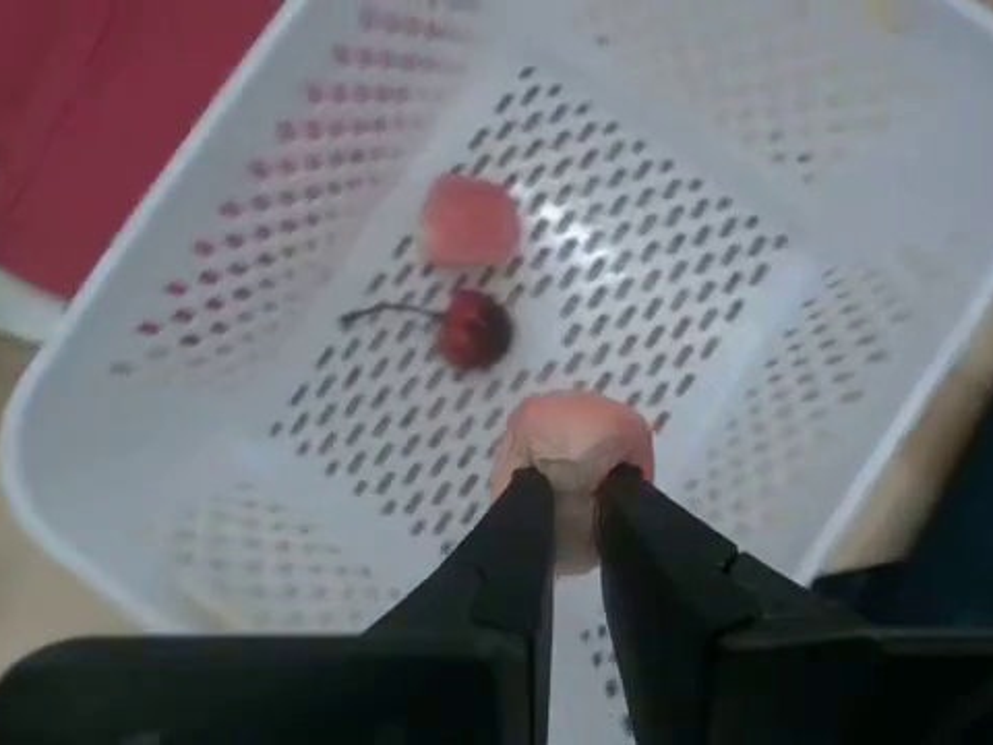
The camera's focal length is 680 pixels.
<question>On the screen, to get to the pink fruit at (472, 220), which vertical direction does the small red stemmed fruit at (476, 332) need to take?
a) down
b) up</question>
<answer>b</answer>
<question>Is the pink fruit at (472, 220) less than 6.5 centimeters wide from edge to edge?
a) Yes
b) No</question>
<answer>a</answer>
